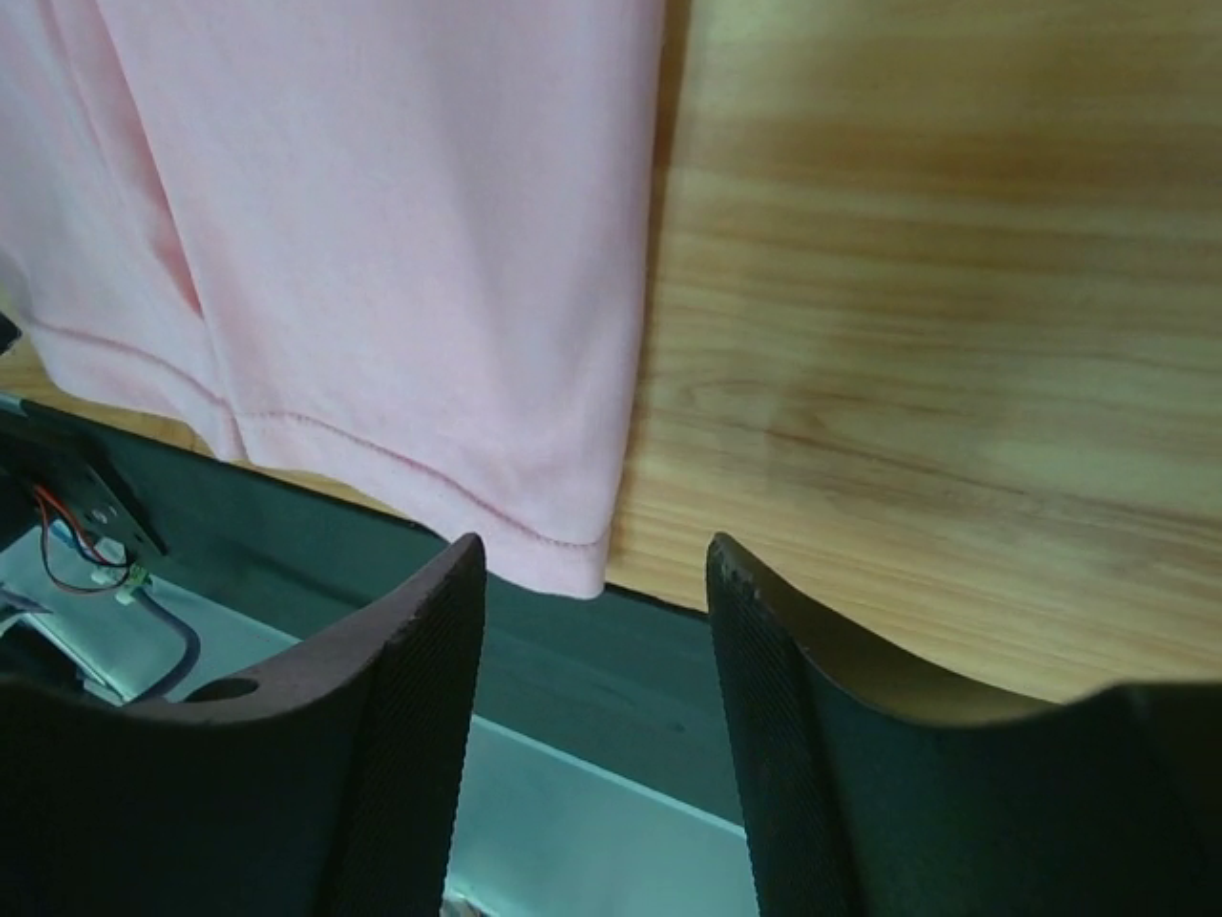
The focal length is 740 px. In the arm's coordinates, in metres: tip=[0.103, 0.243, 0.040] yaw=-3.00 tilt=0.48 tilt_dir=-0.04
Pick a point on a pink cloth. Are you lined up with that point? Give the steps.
Pink cloth: pixel (333, 234)
Where the gripper would land: (656, 463)
Error right in the image ~ -0.081 m
Error up in the image ~ 0.038 m
Image right, in the arm's axes = (cos(yaw), sin(yaw)) = (cos(-3.00), sin(-3.00)) = (-0.990, -0.141)
Image up, in the arm's axes = (-sin(yaw), cos(yaw)) = (0.141, -0.990)
Move = error right * image right + error up * image up = -0.081 * (-0.990, -0.141) + 0.038 * (0.141, -0.990) = (0.086, -0.026) m
New position = tip + move = (0.103, 0.243) + (0.086, -0.026) = (0.189, 0.217) m
Distance to move = sqrt(0.086**2 + (-0.026)**2) = 0.090 m
Lined up (within 0.02 m)? 0.090 >= 0.02, so no
